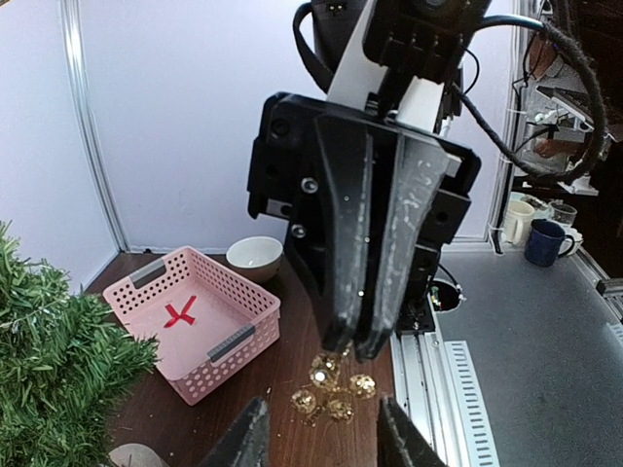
**Question:** How much reach is still needed along the approach axis to get level with the small glittery bead ornament @ 366,384 (mm)?
**Answer:** Around 16 millimeters to go.

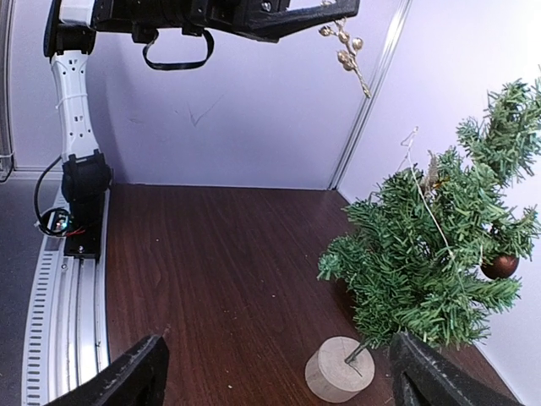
**Question:** How much reach is still needed along the approach axis to get level with the small red ornament @ 504,266 (mm)?
**Answer:** Around 105 millimeters to go.

